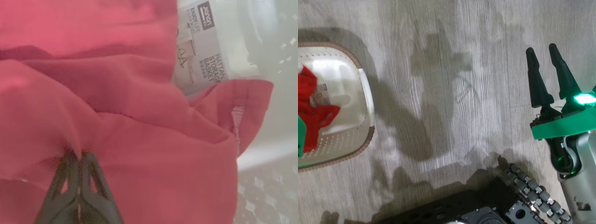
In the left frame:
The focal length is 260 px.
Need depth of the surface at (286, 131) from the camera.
The z-distance from the camera to the surface at (286, 131) is 21.6 cm.
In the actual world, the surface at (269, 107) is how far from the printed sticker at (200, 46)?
The printed sticker at (200, 46) lies at a distance from the surface at (269, 107) of about 6.7 cm.
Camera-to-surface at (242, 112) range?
The camera is separated from the surface at (242, 112) by 19.8 cm.
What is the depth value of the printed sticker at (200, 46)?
The printed sticker at (200, 46) lies at roughly 19.9 cm from the camera.
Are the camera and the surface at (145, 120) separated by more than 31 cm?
no
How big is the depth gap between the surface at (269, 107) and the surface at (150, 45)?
Compared with the surface at (150, 45), the surface at (269, 107) is farther from the lens by 6.2 cm.
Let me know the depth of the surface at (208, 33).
From the viewpoint of this photo, the surface at (208, 33) is 19.8 cm away.
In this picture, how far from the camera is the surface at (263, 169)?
The surface at (263, 169) has a depth from the camera of 21.8 cm.
